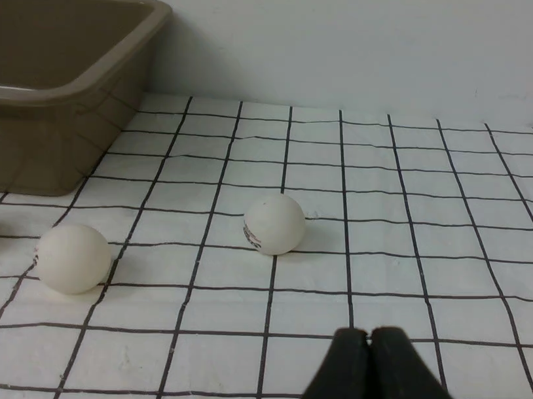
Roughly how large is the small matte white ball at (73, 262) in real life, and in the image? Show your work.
Actual size ≈ 3.9 cm
Opposite edges: (73, 224), (73, 294)
Size in pixels = 294 - 224 = 70 px
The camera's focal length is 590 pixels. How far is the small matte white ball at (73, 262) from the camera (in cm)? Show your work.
Distance = focal length * actual size / size in pixels = 590 * 3.9 / 70 = 32.9 cm
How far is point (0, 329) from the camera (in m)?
0.316
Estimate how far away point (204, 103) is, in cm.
56.9
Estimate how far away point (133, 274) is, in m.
0.361
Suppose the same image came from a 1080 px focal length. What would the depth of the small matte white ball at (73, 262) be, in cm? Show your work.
Distance = focal length * actual size / size in pixels = 1080 * 3.9 / 70 = 60.2 cm
